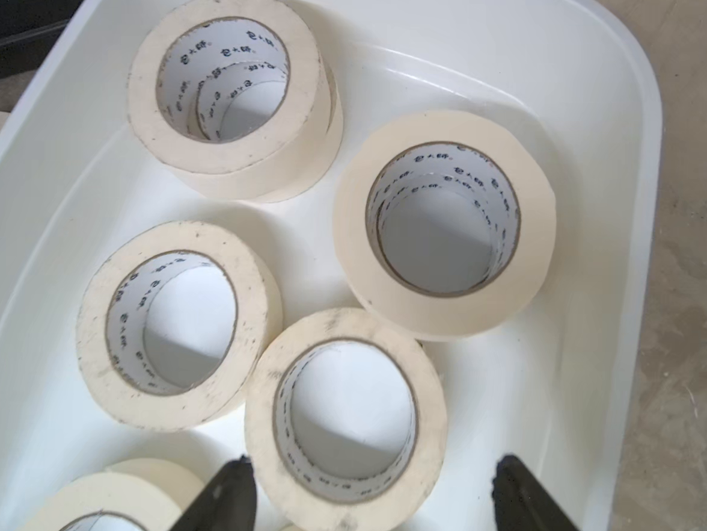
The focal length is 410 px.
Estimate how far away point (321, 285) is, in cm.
27.8
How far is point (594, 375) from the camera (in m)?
0.184
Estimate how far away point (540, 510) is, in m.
0.075
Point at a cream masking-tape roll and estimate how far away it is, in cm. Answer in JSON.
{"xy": [157, 397], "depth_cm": 23.0}
